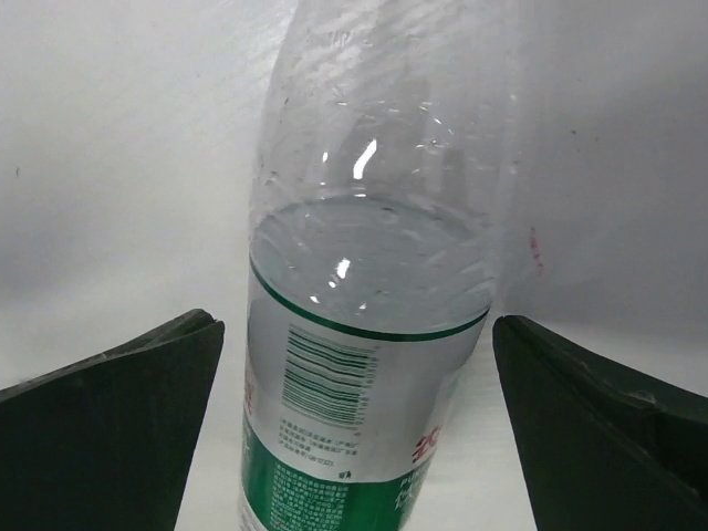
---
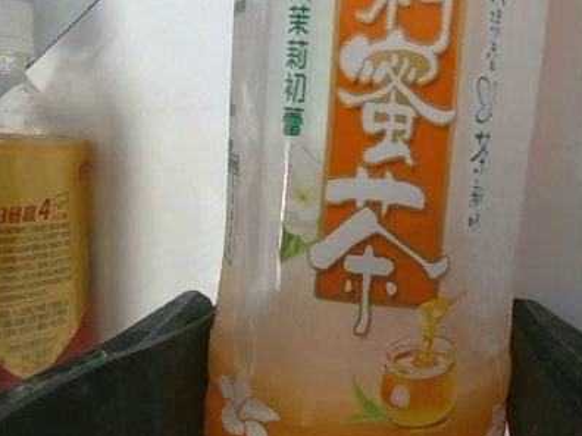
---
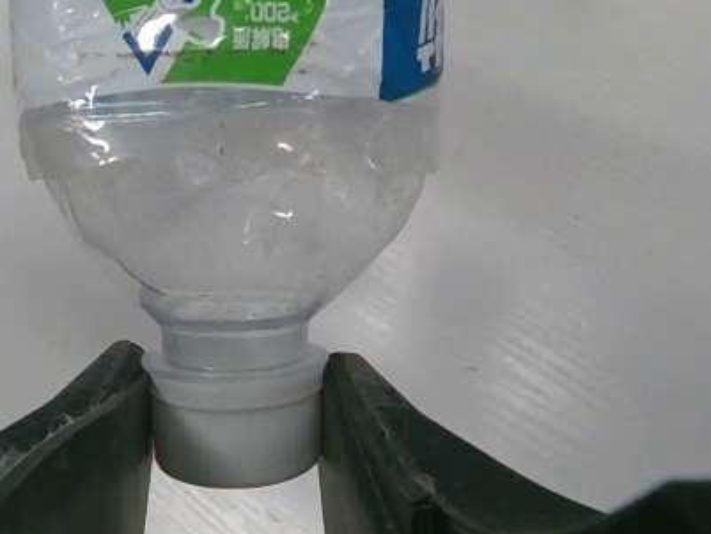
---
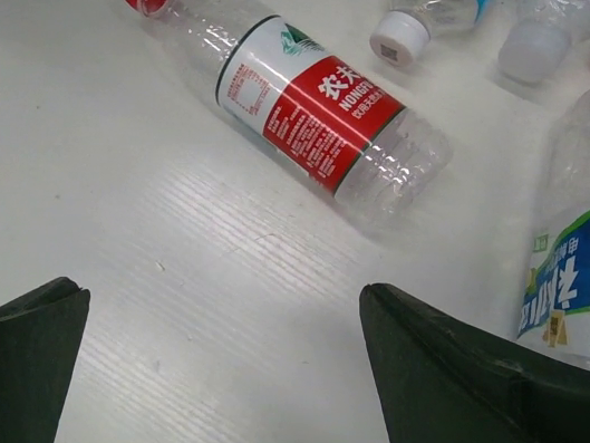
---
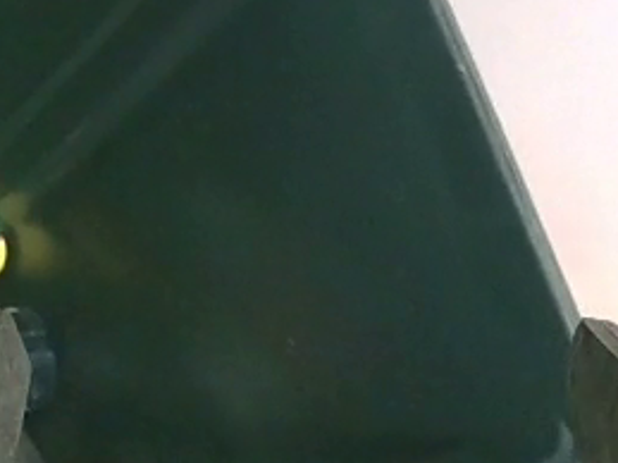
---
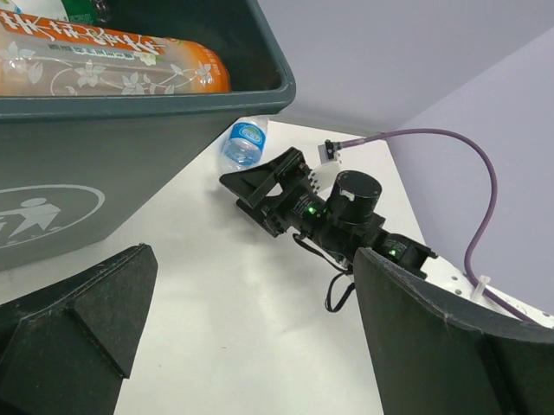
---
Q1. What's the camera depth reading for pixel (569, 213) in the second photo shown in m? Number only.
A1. 0.14

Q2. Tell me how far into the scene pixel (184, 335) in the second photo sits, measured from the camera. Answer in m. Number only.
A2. 0.12

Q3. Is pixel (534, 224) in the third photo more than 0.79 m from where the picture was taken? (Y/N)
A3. N

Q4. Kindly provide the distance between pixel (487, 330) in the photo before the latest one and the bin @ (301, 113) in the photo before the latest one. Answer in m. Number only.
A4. 0.12

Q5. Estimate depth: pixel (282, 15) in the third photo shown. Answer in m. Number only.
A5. 0.10

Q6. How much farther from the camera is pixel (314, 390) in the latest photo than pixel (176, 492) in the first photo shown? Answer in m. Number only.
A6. 0.45

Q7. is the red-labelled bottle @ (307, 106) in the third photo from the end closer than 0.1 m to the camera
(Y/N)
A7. N

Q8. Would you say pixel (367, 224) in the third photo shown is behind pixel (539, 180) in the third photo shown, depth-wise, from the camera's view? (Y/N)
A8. N

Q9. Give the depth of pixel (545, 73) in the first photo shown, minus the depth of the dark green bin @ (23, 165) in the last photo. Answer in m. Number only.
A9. -0.06

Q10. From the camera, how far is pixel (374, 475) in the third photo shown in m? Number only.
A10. 0.09

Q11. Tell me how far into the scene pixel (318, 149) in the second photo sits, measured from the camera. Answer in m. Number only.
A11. 0.10

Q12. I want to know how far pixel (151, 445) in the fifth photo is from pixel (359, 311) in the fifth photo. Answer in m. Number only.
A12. 0.15

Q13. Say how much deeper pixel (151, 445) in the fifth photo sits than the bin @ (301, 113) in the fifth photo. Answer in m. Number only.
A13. 0.07

